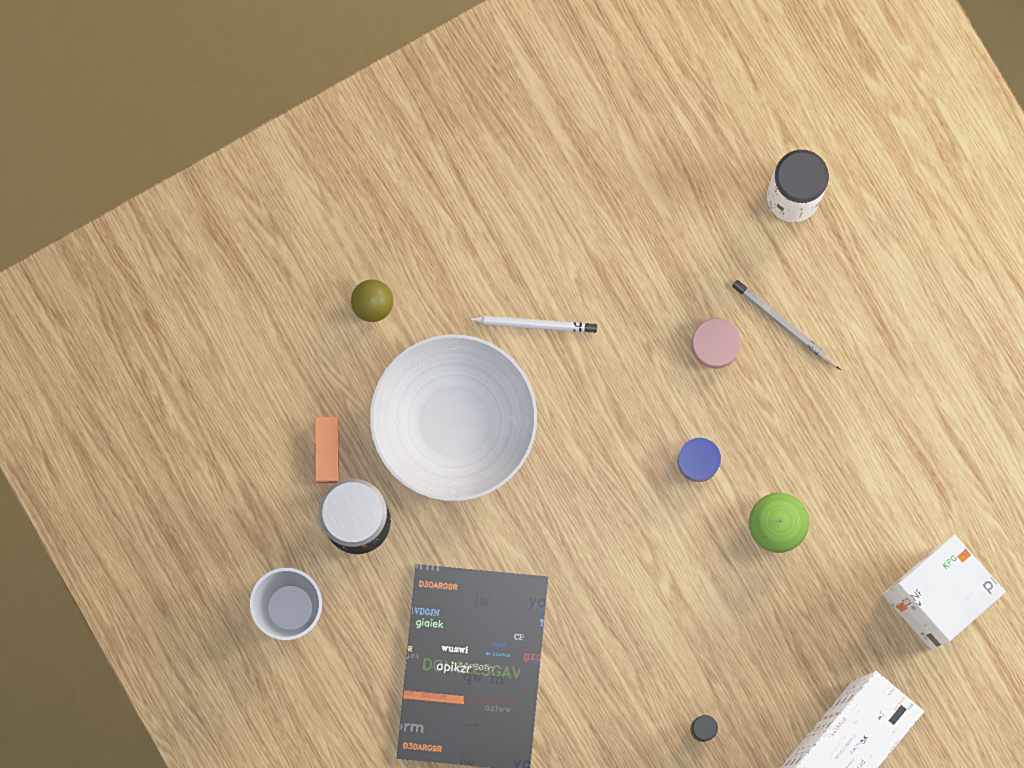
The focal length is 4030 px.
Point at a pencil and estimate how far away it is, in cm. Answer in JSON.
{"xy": [783, 323], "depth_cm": 402.1}
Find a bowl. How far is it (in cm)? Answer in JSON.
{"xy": [453, 417], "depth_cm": 401.7}
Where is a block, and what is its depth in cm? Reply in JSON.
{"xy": [326, 449], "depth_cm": 400.0}
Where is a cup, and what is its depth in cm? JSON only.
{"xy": [286, 603], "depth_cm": 399.8}
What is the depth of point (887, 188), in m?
4.044
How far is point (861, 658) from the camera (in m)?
3.993
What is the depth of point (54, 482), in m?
4.016
